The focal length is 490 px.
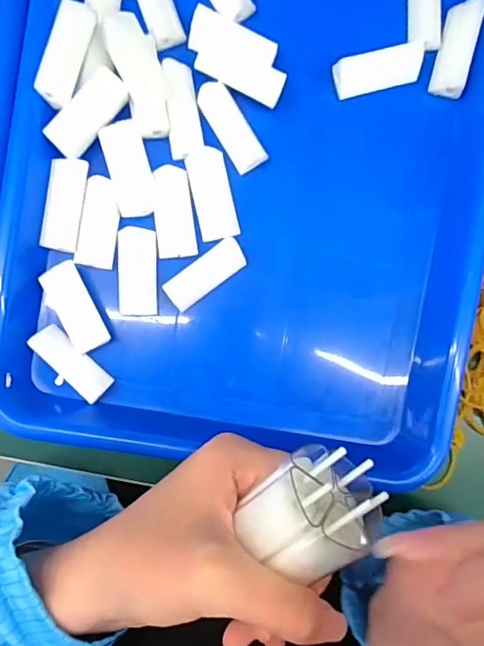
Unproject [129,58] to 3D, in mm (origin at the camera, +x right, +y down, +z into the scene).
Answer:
(-58, -131, 259)

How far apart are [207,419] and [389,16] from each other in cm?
24.8

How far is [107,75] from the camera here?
0.843ft

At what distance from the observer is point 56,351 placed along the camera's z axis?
0.253 m

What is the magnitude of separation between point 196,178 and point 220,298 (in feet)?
0.215

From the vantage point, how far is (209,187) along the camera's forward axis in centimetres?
27.3

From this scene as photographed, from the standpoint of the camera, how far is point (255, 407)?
0.280m

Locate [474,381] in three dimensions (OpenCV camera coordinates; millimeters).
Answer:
(137, 36, 291)

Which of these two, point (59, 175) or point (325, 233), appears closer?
point (59, 175)

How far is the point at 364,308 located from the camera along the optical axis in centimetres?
28.5

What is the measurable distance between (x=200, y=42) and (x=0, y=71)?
101 mm

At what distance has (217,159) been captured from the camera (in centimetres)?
27.4

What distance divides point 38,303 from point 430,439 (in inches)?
8.81

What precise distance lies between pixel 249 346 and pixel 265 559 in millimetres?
136

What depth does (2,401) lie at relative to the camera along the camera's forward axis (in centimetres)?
24.0

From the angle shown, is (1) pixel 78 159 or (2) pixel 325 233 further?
(2) pixel 325 233

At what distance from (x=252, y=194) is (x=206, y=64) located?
0.068m

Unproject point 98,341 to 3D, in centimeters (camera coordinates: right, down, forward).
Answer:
(-7.8, 1.1, 26.1)

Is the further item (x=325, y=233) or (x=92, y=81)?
(x=325, y=233)

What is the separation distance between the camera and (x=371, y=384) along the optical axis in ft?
0.927

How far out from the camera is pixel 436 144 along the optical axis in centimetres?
28.9
